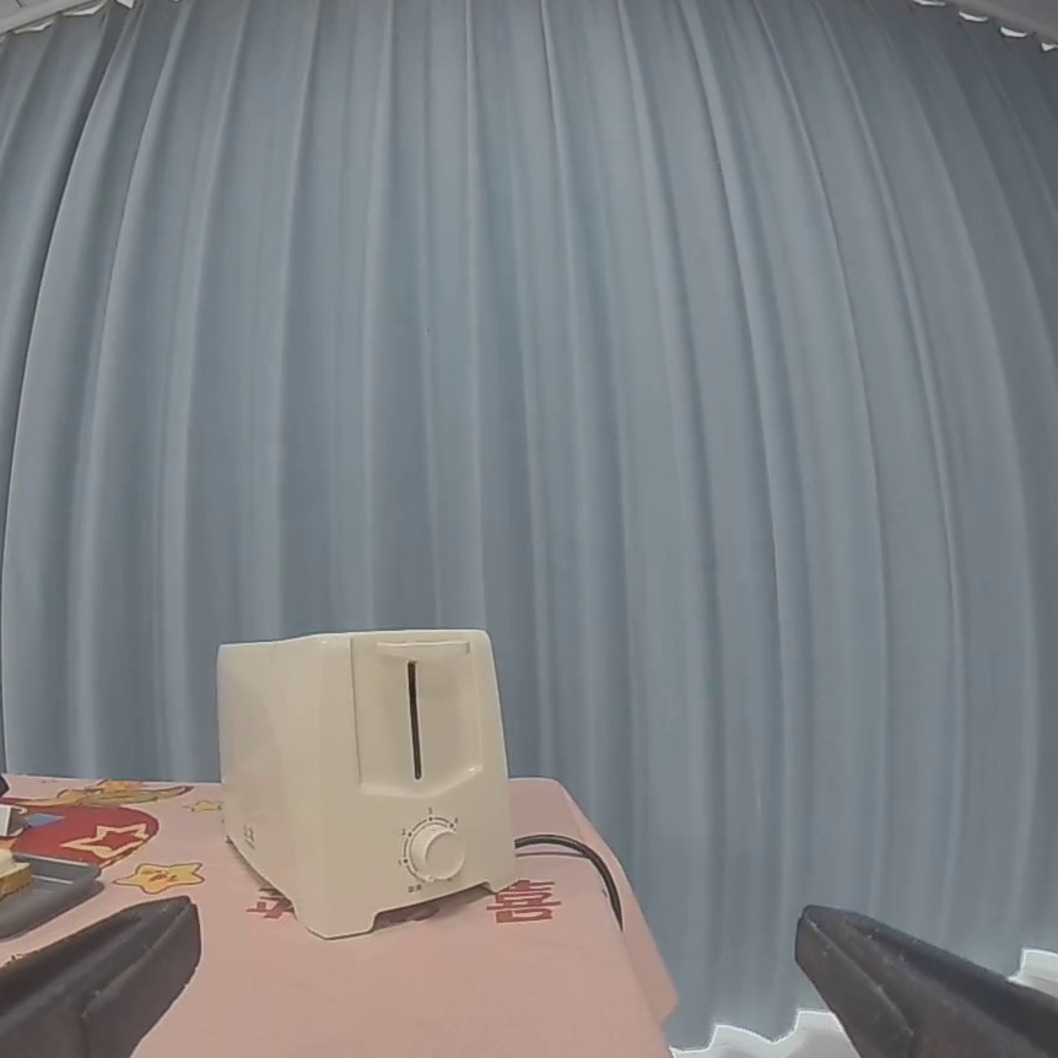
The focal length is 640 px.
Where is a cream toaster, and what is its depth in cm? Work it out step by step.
Location: (360, 748)
Opposite edges: (353, 633), (374, 917)
Apparent size = sqrt((374 - 353)**2 + (917 - 633)**2) = 285 px
True size ~ 15.1 cm
Depth = focal length * true size / apparent size = 640 * 15.1 / 285 = 33.9 cm
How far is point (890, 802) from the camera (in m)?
1.167
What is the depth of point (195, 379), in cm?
120.9
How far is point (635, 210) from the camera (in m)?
1.243
